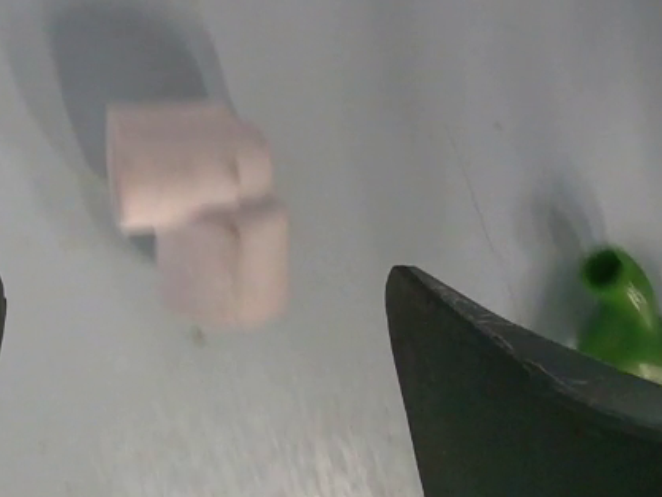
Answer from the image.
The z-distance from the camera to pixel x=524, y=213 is 27 centimeters.
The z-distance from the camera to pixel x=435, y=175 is 25 centimeters.
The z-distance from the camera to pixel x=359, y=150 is 23 centimeters.
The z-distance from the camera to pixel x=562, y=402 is 9 centimeters.
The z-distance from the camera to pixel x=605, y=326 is 28 centimeters.
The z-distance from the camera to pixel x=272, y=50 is 20 centimeters.
